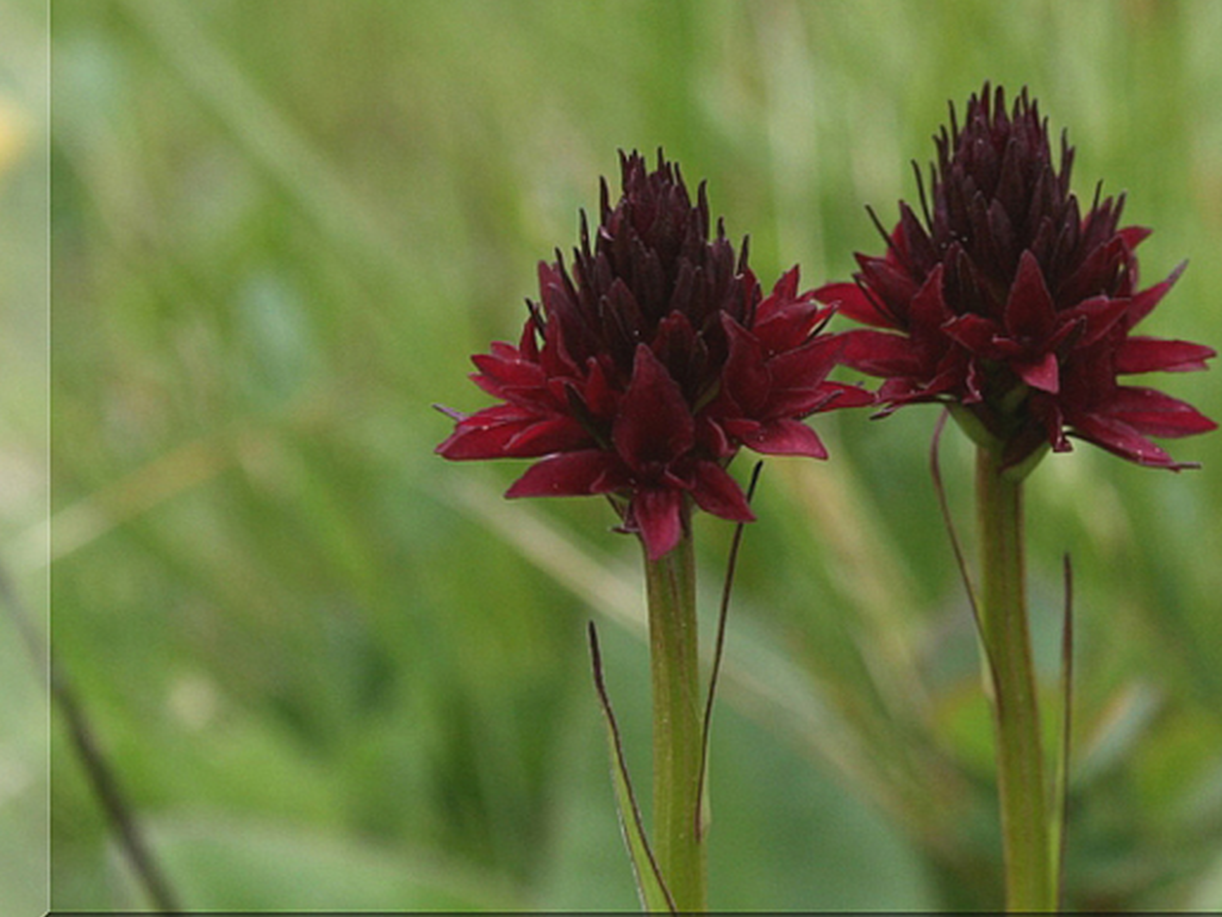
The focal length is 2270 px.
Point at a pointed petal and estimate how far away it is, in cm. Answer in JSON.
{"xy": [570, 475], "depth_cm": 11.3}
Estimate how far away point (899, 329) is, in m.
0.122
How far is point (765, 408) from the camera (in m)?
0.115
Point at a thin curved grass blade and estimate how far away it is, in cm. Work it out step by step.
Pixel: (715, 663)
Opposite edges: (696, 834), (758, 463)
Apparent size = sqrt((758 - 696)^2 + (834 - 463)^2) = 376 px
Physical size ≈ 1.9 cm
Distance from the camera = focal length * physical size / apparent size = 2270 * 1.9 / 376 = 11.5 cm
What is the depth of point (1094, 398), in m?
0.121
